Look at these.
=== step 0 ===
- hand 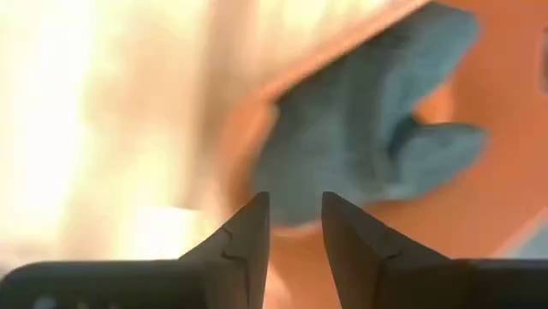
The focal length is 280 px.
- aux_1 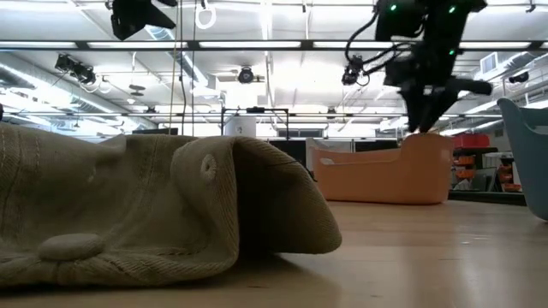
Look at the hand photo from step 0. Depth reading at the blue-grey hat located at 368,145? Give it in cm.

20.7cm from the camera.

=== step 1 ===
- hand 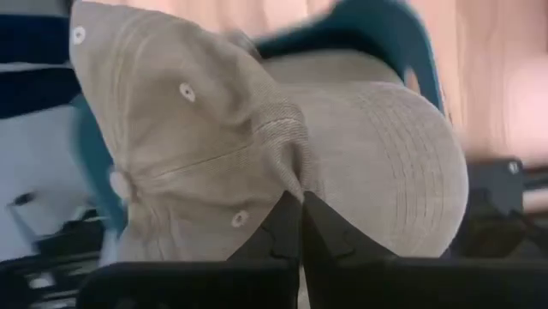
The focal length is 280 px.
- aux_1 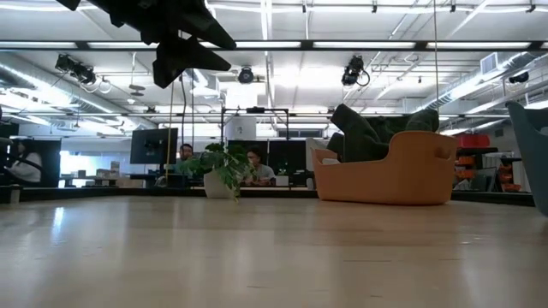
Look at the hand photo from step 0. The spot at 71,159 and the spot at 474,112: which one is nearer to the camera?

I'd say the spot at 71,159.

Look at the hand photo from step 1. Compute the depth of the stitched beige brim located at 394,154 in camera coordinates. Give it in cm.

The stitched beige brim located at 394,154 sits about 12.7cm away.

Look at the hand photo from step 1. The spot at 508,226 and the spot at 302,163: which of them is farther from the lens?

The spot at 508,226 is more distant.

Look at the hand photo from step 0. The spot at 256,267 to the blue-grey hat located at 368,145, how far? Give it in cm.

The distance is about 16.3cm.

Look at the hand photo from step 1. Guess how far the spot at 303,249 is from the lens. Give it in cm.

Approximately 8.7cm.

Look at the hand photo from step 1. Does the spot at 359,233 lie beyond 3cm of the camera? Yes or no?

Yes

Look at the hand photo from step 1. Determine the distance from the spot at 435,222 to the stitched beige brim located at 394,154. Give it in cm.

I get 3.6cm.

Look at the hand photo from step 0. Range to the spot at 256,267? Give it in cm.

The depth is 6.7cm.

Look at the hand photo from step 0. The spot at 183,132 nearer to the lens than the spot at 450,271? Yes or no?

No

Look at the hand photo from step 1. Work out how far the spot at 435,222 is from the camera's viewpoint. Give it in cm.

12.6cm or so.

